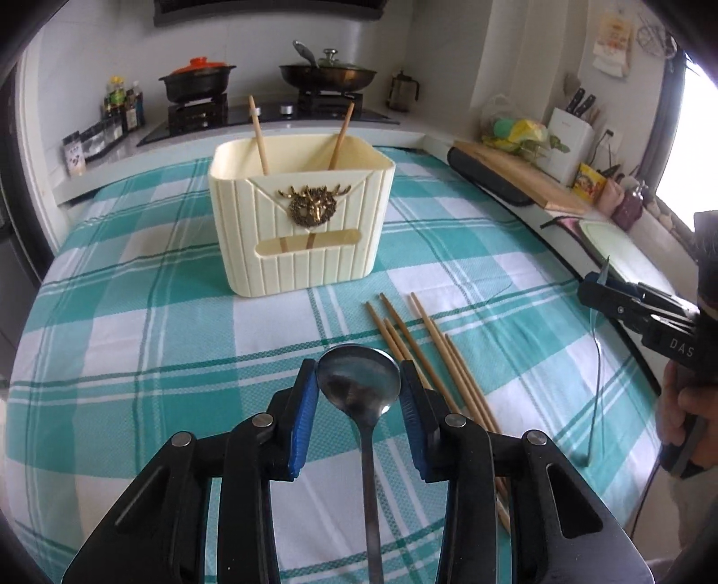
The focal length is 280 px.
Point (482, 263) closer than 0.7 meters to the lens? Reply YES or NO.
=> YES.
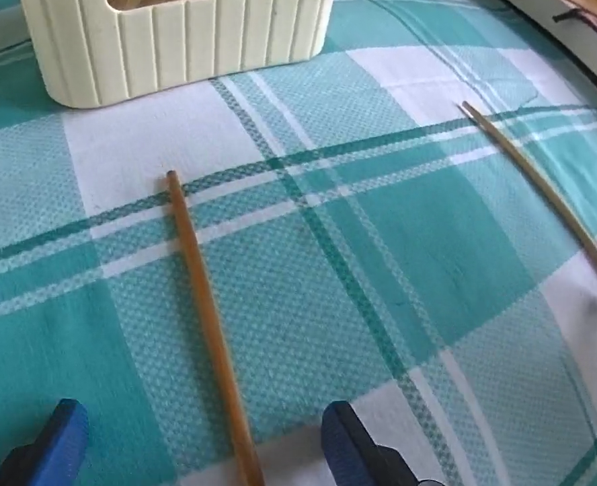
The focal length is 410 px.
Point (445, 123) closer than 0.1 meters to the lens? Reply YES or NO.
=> NO.
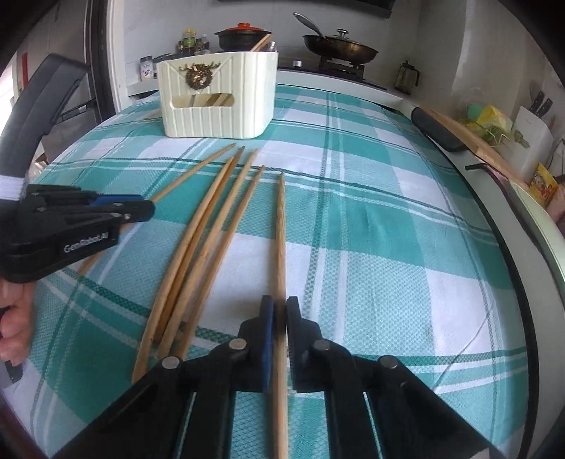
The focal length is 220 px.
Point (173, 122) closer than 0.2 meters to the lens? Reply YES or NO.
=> NO.
